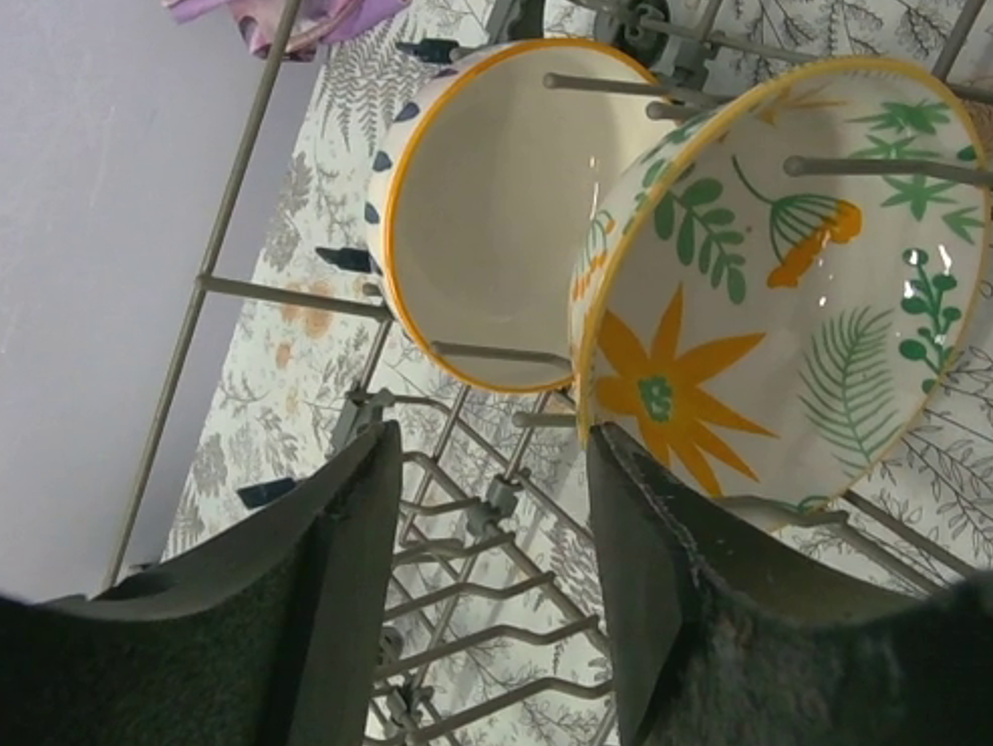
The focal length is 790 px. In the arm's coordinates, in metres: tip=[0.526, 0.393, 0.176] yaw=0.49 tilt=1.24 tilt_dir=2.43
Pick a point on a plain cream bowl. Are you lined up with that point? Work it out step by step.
Plain cream bowl: at (494, 168)
Spot straight below the gripper: (783, 449)
Gap right in the picture ≈ -0.050 m
Gap up in the picture ≈ 0.082 m
Picture right, in the arm's axes = (cos(yaw), sin(yaw)) = (cos(0.49), sin(0.49)) = (0.882, 0.471)
Picture up, in the arm's axes = (-sin(yaw), cos(yaw)) = (-0.471, 0.882)
Move = gap right × picture right + gap up × picture up = -0.050 × (0.882, 0.471) + 0.082 × (-0.471, 0.882) = (-0.083, 0.049) m
Target = tip + move = (0.526, 0.393) + (-0.083, 0.049) = (0.443, 0.442) m
Distance to move = √((-0.083)² + 0.049²) = 0.096 m
Lined up (within 0.02 m)? 0.096 ≥ 0.02, so no
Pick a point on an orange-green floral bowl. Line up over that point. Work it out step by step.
Orange-green floral bowl: at (766, 319)
Spot straight below the gripper: (783, 449)
Gap right in the picture ≈ -0.005 m
Gap up in the picture ≈ 0.040 m
Picture right, in the arm's axes = (cos(yaw), sin(yaw)) = (cos(0.49), sin(0.49)) = (0.882, 0.471)
Picture up, in the arm's axes = (-sin(yaw), cos(yaw)) = (-0.471, 0.882)
Move = gap right × picture right + gap up × picture up = -0.005 × (0.882, 0.471) + 0.040 × (-0.471, 0.882) = (-0.023, 0.033) m
Target = tip + move = (0.526, 0.393) + (-0.023, 0.033) = (0.503, 0.426) m
Distance to move = √((-0.023)² + 0.033²) = 0.040 m
Lined up before the move (within 0.02 m)? 0.040 ≥ 0.02, so no
